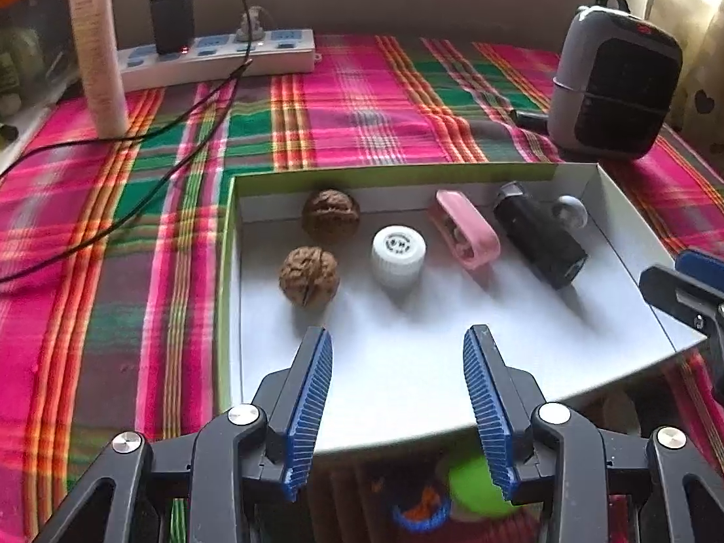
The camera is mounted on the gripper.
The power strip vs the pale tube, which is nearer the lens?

The pale tube

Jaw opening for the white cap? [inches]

1.0 inches

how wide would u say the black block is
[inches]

1.2 inches

